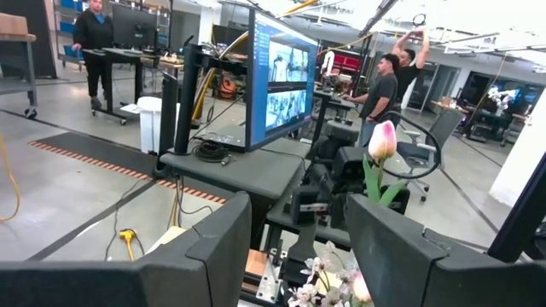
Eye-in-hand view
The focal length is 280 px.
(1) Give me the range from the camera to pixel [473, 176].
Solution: 449.6cm
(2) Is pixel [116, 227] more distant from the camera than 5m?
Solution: no
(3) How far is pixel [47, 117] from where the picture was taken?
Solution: 368.3cm
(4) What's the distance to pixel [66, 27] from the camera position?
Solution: 549.5cm
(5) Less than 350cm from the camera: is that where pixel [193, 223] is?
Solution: yes
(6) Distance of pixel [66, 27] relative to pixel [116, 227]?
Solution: 554.5cm
